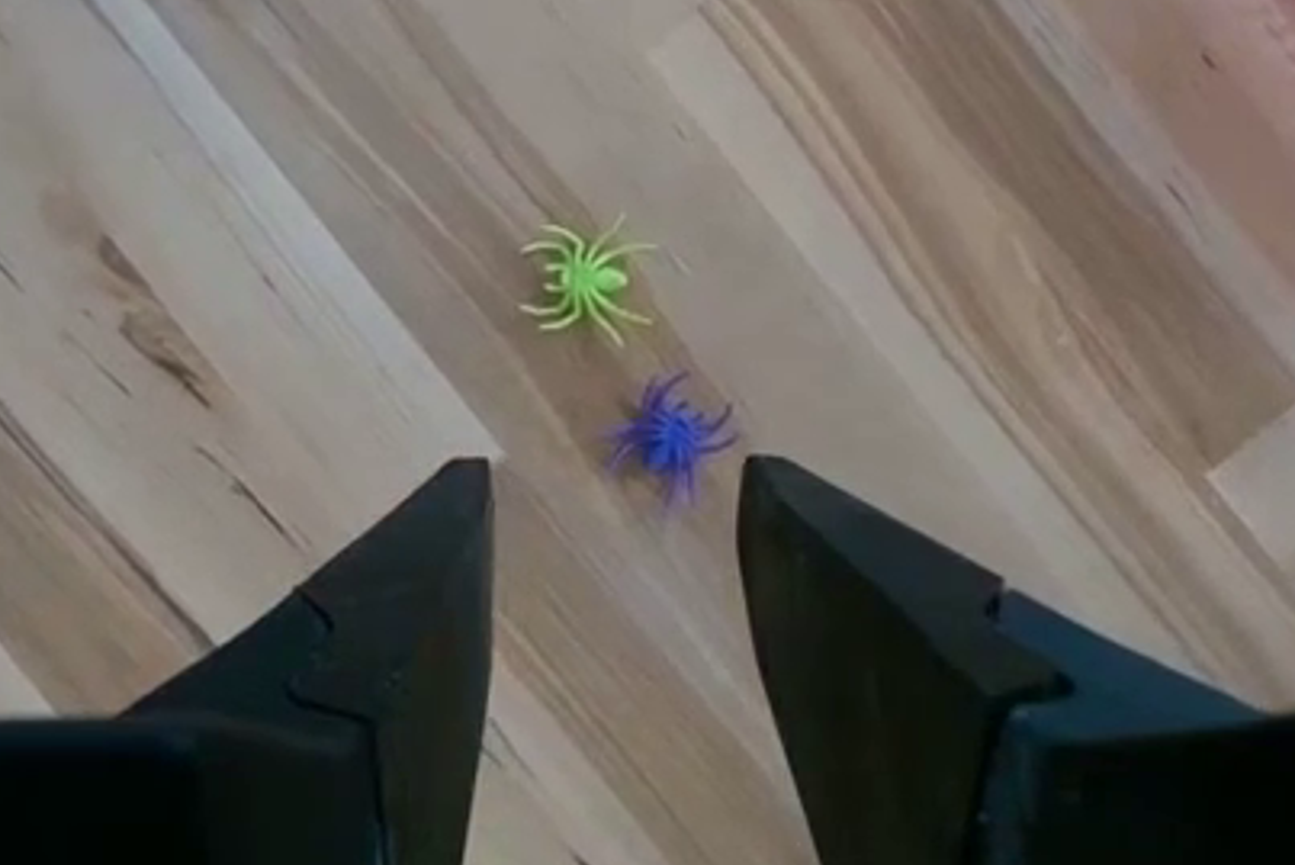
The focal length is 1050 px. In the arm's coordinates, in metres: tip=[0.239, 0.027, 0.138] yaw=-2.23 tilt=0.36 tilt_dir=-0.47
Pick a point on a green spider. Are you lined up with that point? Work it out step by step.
Green spider: pixel (589, 278)
Where the gripper would land: (618, 391)
Offset right in the picture ≈ -0.008 m
Offset up in the picture ≈ 0.028 m
Picture right, in the arm's axes = (cos(yaw), sin(yaw)) = (cos(-2.23), sin(-2.23)) = (-0.612, -0.790)
Picture up, in the arm's axes = (-sin(yaw), cos(yaw)) = (0.790, -0.612)
Move = offset right · picture right + offset up · picture up = -0.008 · (-0.612, -0.790) + 0.028 · (0.790, -0.612) = (0.027, -0.011) m
New position = tip + move = (0.239, 0.027) + (0.027, -0.011) = (0.266, 0.016) m
Distance to move = √(0.027² + (-0.011)²) = 0.029 m
Lined up (within 0.02 m)? 0.029 ≥ 0.02, so no
